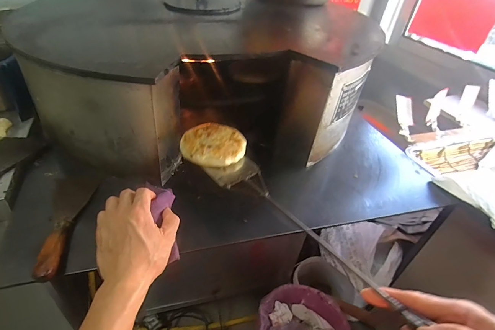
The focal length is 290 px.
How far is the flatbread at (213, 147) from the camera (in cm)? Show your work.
Opposite edges: (179, 144), (247, 144)
True span ≈ 10.9 cm
Span in the image = 247 - 179 = 68 px
Depth = focal length · true span / span in the image = 290 · 10.9 / 68 = 46.5 cm
